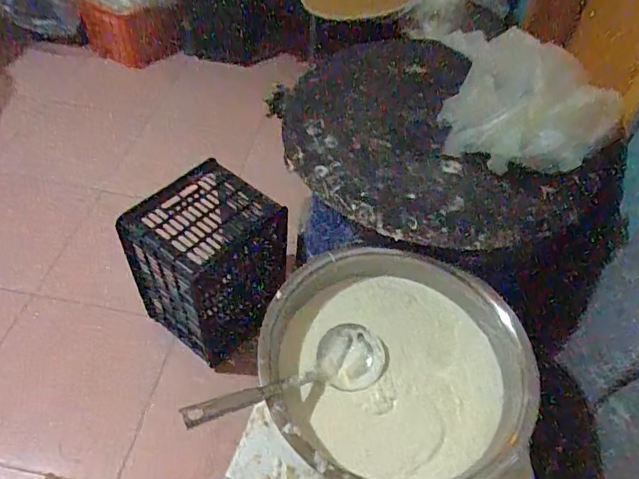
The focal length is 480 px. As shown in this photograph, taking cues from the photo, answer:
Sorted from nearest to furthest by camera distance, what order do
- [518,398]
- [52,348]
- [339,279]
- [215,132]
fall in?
[518,398] → [339,279] → [215,132] → [52,348]

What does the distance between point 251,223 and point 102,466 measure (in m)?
0.75

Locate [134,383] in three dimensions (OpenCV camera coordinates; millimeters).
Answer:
(-531, 415, 1370)

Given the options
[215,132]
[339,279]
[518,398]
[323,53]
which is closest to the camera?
[323,53]

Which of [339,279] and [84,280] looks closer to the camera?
[339,279]

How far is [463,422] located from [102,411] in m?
1.04

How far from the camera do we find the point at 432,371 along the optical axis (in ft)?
2.55

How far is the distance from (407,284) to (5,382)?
3.956 feet

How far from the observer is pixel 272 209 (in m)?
1.25

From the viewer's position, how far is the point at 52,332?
1418mm

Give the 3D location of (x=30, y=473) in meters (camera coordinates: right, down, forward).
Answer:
(-0.731, 0.591, 1.201)

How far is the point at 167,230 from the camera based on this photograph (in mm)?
1162

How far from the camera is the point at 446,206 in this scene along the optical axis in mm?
803

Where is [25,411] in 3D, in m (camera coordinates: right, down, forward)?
(-0.815, 0.479, 1.320)

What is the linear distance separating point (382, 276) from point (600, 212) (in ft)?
1.23

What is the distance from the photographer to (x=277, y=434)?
769 millimetres

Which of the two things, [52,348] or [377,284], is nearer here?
[377,284]

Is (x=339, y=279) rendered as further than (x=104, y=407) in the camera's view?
No

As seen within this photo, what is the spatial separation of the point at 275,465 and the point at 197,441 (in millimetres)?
625

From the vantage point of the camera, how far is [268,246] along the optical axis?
4.110 feet

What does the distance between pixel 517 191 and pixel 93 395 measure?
4.068ft

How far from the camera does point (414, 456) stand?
0.68m

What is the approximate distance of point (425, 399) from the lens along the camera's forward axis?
0.75 meters
